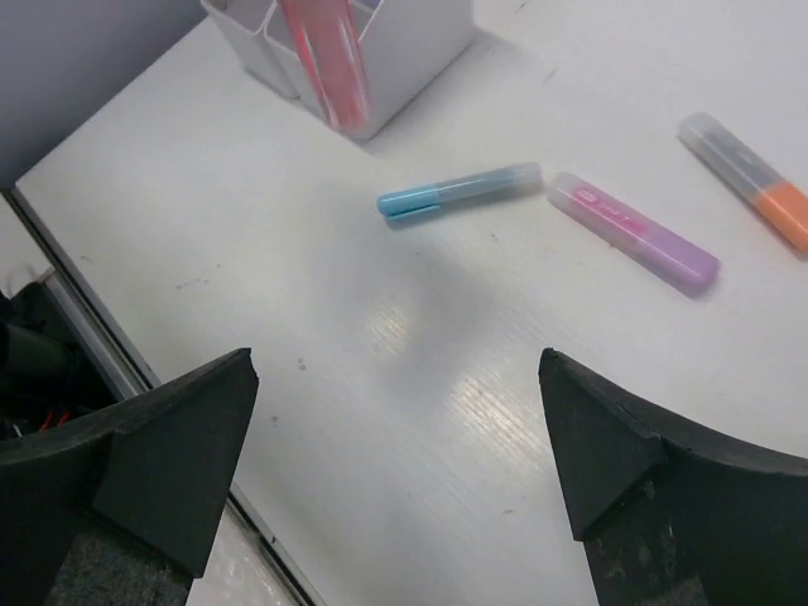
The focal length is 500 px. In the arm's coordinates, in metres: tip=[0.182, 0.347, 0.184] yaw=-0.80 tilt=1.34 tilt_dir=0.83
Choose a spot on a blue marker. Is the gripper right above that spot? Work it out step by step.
Blue marker: pixel (523, 177)
Spot straight below the gripper: (479, 451)
Gap right in the picture ≈ 0.043 m
Gap up in the picture ≈ 0.180 m
Picture right, in the arm's axes = (cos(yaw), sin(yaw)) = (cos(-0.80), sin(-0.80)) = (0.697, -0.717)
Picture up, in the arm's axes = (-sin(yaw), cos(yaw)) = (0.717, 0.697)
Move = gap right * picture right + gap up * picture up = 0.043 * (0.697, -0.717) + 0.180 * (0.717, 0.697) = (0.159, 0.095) m
Target = tip + move = (0.182, 0.347) + (0.159, 0.095) = (0.341, 0.442) m
Distance to move = sqrt(0.159^2 + 0.095^2) = 0.185 m
Lined up (within 0.02 m)? 0.185 >= 0.02, so no
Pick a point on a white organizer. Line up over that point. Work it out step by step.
White organizer: pixel (410, 38)
Spot straight below the gripper: (479, 451)
Gap right in the picture ≈ -0.026 m
Gap up in the picture ≈ 0.290 m
Picture right, in the arm's axes = (cos(yaw), sin(yaw)) = (cos(-0.80), sin(-0.80)) = (0.697, -0.717)
Picture up, in the arm's axes = (-sin(yaw), cos(yaw)) = (0.717, 0.697)
Move = gap right * picture right + gap up * picture up = -0.026 * (0.697, -0.717) + 0.290 * (0.717, 0.697) = (0.190, 0.221) m
Target = tip + move = (0.182, 0.347) + (0.190, 0.221) = (0.372, 0.568) m
Distance to move = sqrt(0.190^2 + 0.221^2) = 0.291 m
Lined up before the move (within 0.02 m)? 0.291 >= 0.02, so no
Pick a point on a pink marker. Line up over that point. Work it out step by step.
Pink marker: pixel (686, 265)
Spot straight below the gripper: (479, 451)
Gap right in the picture ≈ 0.131 m
Gap up in the picture ≈ 0.099 m
Picture right, in the arm's axes = (cos(yaw), sin(yaw)) = (cos(-0.80), sin(-0.80)) = (0.697, -0.717)
Picture up, in the arm's axes = (-sin(yaw), cos(yaw)) = (0.717, 0.697)
Move = gap right * picture right + gap up * picture up = 0.131 * (0.697, -0.717) + 0.099 * (0.717, 0.697) = (0.162, -0.025) m
Target = tip + move = (0.182, 0.347) + (0.162, -0.025) = (0.344, 0.322) m
Distance to move = sqrt(0.162^2 + (-0.025)^2) = 0.164 m
Lined up before the move (within 0.02 m)? 0.164 >= 0.02, so no
